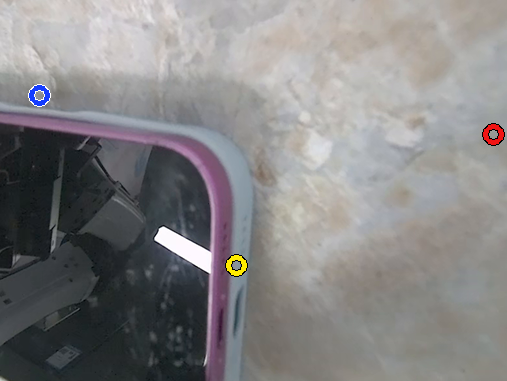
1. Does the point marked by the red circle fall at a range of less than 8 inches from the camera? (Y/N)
Y
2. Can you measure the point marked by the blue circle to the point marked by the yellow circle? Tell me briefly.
Roughly 2.7 inches.
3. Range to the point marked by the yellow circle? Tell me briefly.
Close to 3.7 inches.
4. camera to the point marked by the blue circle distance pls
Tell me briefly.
Its depth is about 4.4 inches.
